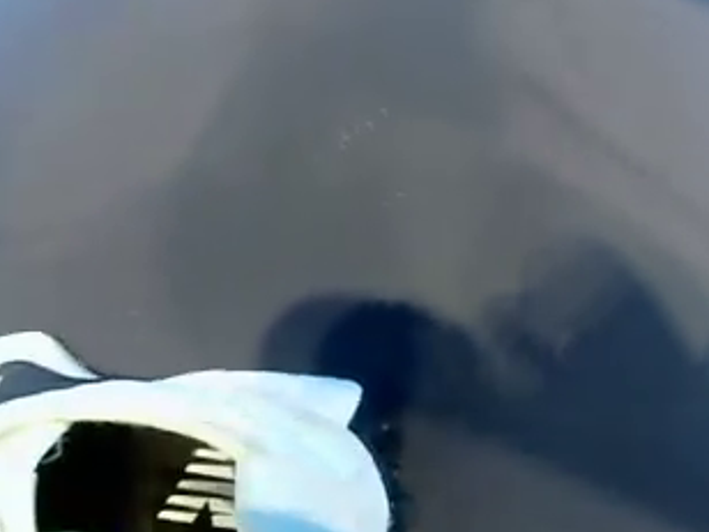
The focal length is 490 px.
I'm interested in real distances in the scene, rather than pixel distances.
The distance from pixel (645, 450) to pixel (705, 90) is 21.1 centimetres.
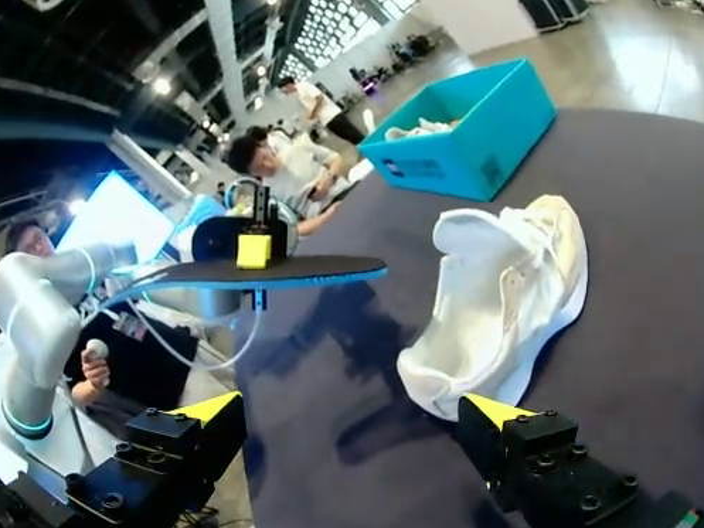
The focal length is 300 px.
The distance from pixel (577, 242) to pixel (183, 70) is 801.7 centimetres.
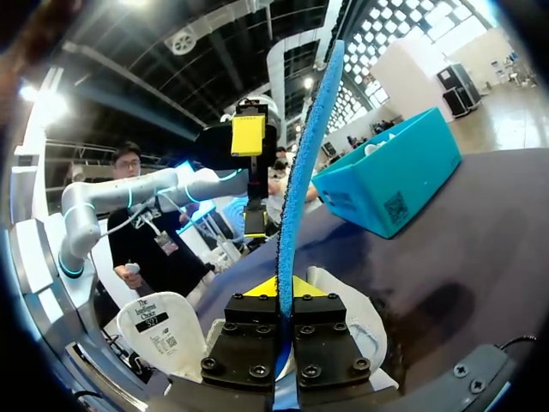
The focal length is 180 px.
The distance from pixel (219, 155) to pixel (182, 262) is 83.4 centimetres.
